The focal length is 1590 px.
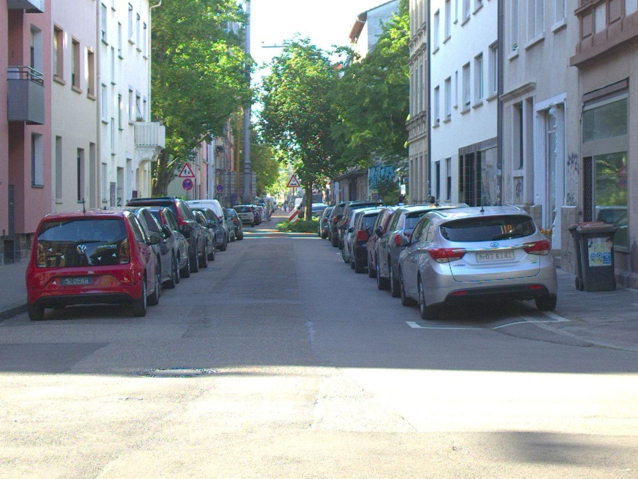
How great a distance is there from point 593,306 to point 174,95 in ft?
189

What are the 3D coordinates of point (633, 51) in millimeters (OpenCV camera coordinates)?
(5182, -3076, 26187)

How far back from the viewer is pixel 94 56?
49.2 m

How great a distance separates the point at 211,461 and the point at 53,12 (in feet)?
102

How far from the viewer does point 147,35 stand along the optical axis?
66457 mm

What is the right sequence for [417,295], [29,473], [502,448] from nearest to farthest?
1. [29,473]
2. [502,448]
3. [417,295]

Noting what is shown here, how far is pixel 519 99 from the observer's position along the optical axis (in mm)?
39248

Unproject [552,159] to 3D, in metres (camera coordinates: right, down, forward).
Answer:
(5.12, -1.74, 34.74)

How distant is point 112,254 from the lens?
21.5 m

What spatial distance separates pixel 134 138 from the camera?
201ft

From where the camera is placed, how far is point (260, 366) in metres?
14.8

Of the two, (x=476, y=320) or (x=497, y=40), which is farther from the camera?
(x=497, y=40)

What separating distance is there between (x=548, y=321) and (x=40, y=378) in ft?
28.6

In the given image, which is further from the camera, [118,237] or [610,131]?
[610,131]

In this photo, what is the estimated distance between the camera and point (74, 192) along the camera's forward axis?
150 ft

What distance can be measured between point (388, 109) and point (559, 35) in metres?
43.7

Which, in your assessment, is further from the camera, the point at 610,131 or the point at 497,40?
the point at 497,40

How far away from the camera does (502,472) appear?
891 cm

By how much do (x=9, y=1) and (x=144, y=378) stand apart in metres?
23.1

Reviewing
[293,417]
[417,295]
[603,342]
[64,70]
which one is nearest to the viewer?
[293,417]

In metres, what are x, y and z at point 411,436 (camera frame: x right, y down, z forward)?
(0.60, 1.27, 10.29)

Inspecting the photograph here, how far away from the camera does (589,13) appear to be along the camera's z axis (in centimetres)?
2993

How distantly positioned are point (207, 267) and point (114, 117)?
1826 centimetres
